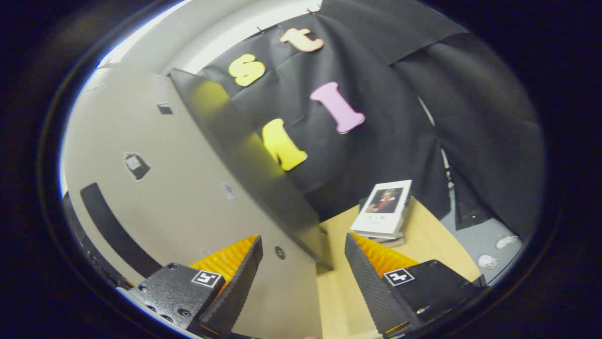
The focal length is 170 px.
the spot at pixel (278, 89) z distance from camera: 77 centimetres
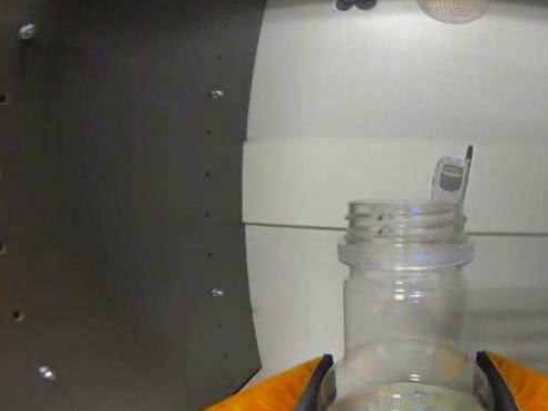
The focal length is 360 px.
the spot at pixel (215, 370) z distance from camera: 26 centimetres
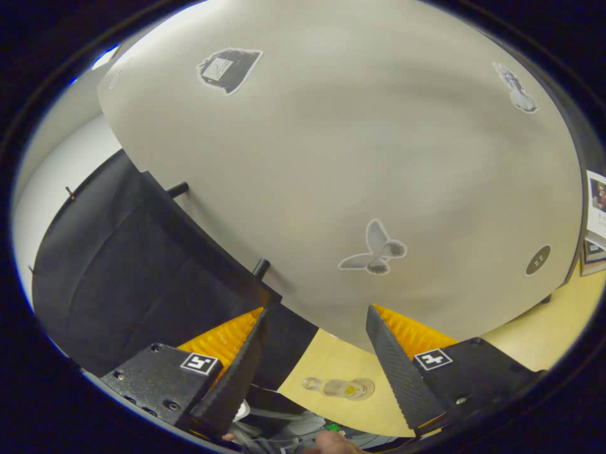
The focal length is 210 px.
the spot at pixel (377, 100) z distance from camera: 8 centimetres
